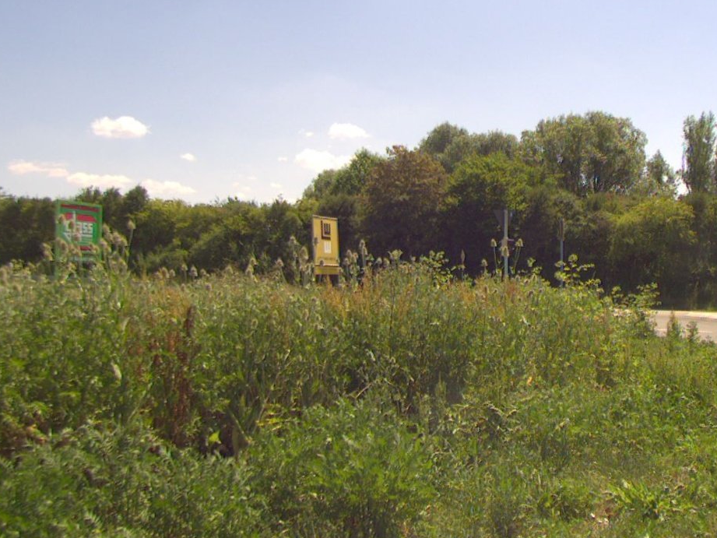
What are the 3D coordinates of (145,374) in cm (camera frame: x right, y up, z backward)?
(-135, -66, -507)

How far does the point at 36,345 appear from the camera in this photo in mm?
4939

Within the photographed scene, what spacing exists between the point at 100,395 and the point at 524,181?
55429mm

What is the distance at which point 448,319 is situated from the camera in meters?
6.93

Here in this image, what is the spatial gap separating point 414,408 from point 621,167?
5941 centimetres

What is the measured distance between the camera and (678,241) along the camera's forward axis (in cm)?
4935

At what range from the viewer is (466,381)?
681 centimetres

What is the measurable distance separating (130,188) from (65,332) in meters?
64.2

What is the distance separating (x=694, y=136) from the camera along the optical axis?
2317 inches

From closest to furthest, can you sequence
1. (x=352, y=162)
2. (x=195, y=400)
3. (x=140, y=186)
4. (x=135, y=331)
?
(x=135, y=331)
(x=195, y=400)
(x=140, y=186)
(x=352, y=162)

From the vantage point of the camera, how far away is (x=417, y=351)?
273 inches

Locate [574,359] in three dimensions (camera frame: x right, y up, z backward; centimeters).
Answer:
(267, -107, -930)

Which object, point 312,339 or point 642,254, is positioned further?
point 642,254

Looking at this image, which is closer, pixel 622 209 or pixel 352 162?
pixel 622 209

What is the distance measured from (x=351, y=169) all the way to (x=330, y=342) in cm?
6888

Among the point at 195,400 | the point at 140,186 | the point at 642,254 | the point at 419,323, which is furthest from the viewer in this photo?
the point at 140,186

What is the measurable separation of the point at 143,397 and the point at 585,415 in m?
3.55

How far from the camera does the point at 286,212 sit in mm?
60216

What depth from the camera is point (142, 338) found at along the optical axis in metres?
5.00

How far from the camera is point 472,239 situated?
5371 centimetres

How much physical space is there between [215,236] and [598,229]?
96.1ft

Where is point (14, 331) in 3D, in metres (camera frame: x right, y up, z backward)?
(-2.04, -0.36, -4.82)

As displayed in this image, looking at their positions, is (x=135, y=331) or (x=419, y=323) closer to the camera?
(x=135, y=331)
